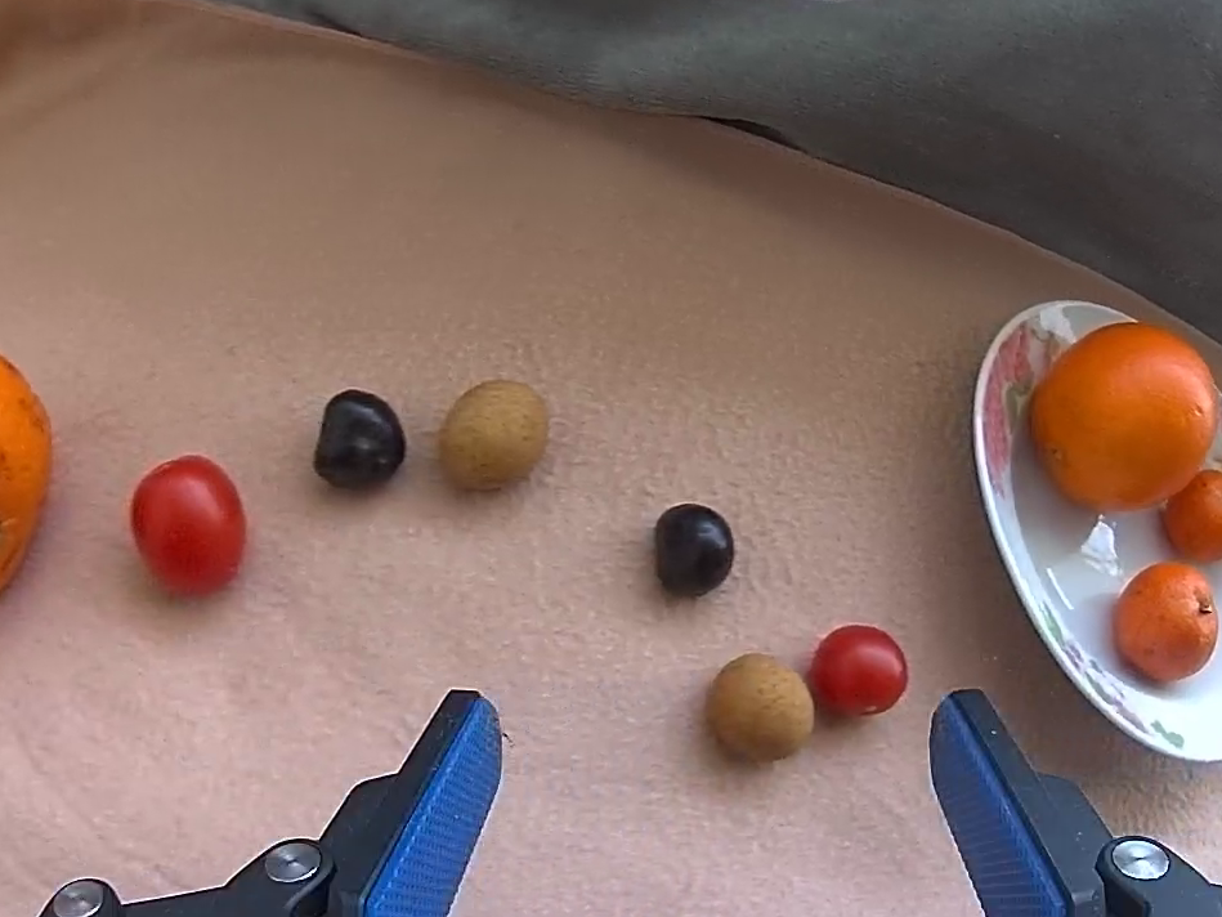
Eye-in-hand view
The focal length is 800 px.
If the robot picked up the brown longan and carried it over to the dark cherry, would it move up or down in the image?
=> up
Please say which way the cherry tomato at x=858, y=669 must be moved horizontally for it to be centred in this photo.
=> left
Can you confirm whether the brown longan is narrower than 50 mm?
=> Yes.
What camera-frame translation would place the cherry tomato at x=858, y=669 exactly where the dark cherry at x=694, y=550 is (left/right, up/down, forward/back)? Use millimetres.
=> left 42, up 31, back 0
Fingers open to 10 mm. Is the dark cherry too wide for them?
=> Yes.
